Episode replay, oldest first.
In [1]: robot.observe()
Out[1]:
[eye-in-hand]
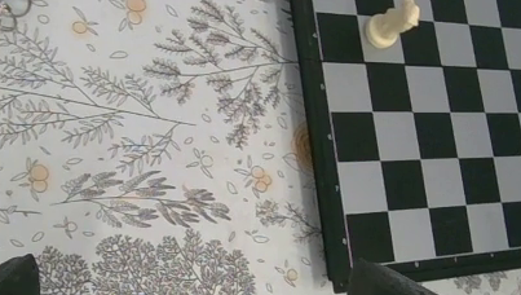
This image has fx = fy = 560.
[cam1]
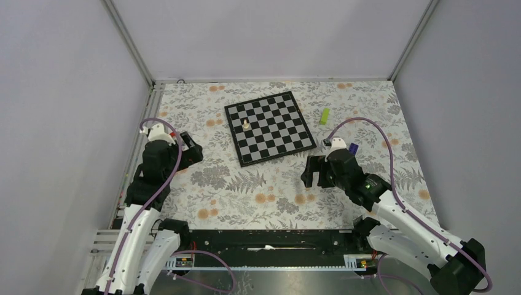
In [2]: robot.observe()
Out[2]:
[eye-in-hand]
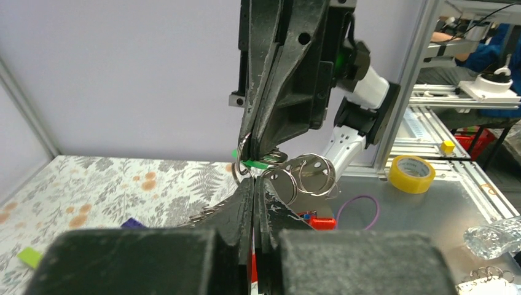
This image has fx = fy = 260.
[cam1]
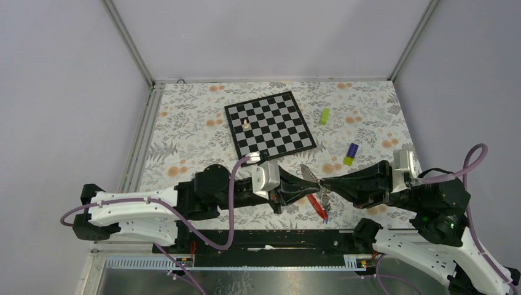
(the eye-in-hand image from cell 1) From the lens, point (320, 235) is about 38.6 cm away.
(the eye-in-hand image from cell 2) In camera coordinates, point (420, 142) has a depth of 85.6 cm.
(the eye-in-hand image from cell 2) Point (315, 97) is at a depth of 19.2 cm.
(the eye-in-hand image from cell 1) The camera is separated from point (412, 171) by 41.0 cm.
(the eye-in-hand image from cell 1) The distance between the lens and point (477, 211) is 42.8 cm.
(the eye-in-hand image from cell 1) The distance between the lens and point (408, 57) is 43.4 cm.
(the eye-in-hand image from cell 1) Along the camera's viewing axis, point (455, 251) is 41.0 cm out.
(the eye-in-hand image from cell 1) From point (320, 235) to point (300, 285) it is 3.8 cm.
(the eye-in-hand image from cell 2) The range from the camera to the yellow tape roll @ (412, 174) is 69.9 cm.
